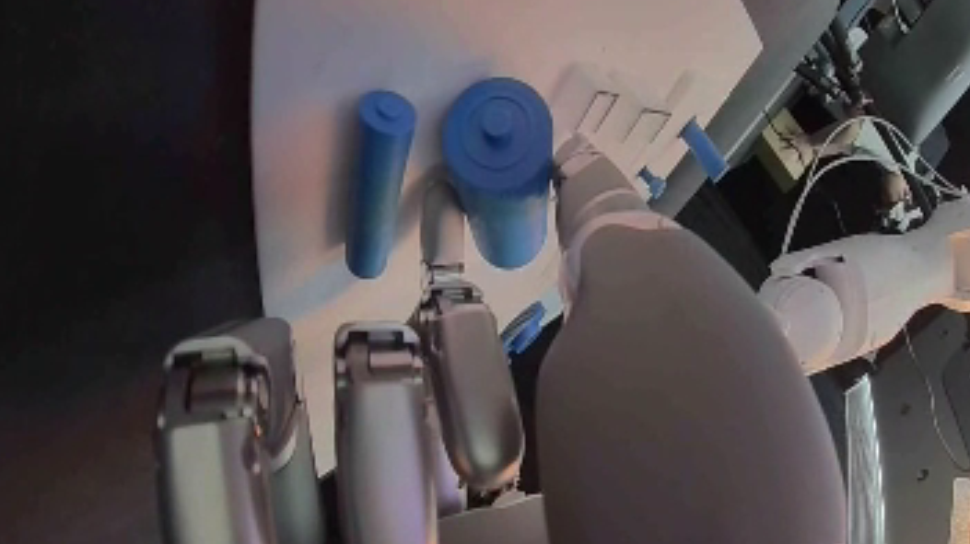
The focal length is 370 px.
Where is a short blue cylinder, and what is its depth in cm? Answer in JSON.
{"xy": [385, 122], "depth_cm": 8.0}
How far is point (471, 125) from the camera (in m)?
0.109
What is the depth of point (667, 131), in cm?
24.0
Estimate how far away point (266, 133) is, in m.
0.070
